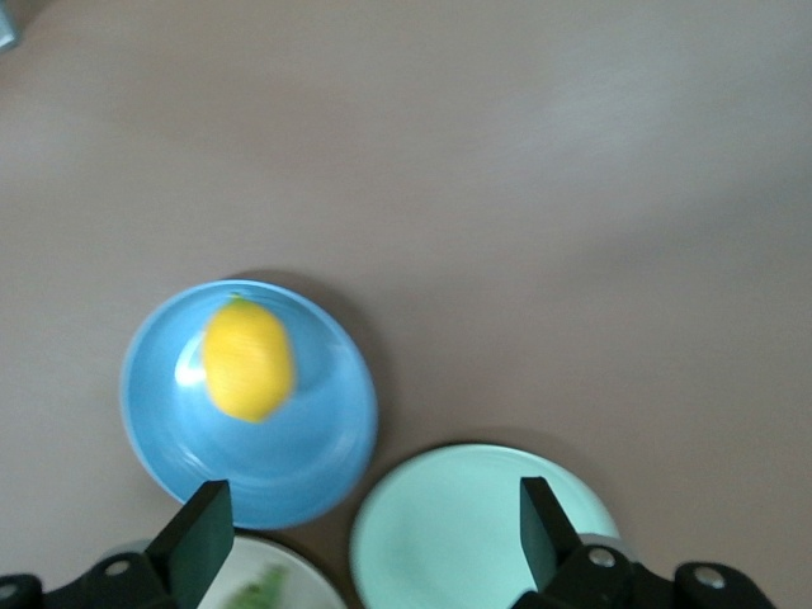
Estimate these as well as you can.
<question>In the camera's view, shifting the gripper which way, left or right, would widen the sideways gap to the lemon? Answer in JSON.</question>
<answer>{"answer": "right"}</answer>
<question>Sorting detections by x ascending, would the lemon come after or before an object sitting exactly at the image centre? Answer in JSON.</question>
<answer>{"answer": "before"}</answer>
